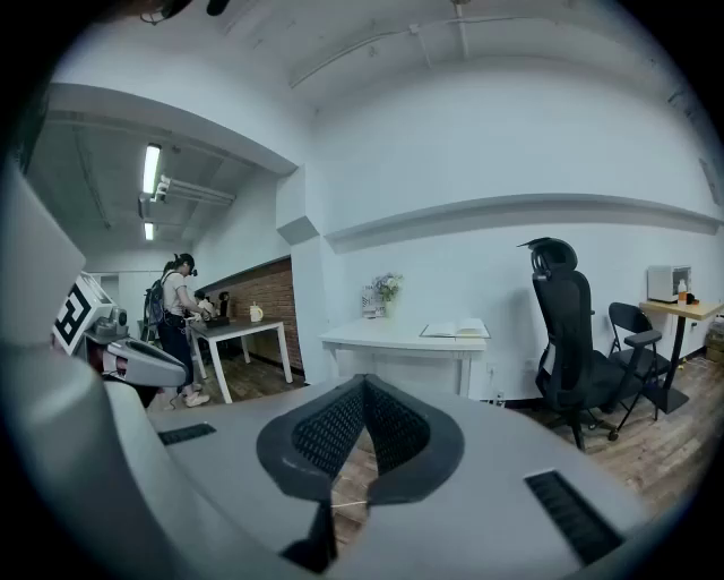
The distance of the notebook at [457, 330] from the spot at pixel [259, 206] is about 2.63 m.
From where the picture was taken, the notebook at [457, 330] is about 0.72 m away.
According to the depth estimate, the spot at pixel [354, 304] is 1.48 m from the camera.
